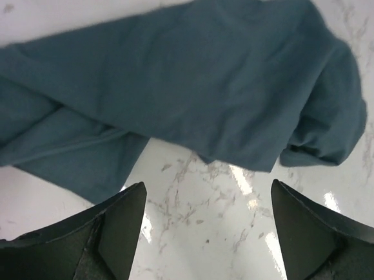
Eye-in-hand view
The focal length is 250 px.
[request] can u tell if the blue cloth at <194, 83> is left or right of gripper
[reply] left
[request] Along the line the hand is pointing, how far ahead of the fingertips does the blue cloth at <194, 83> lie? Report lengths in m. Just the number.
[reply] 0.18
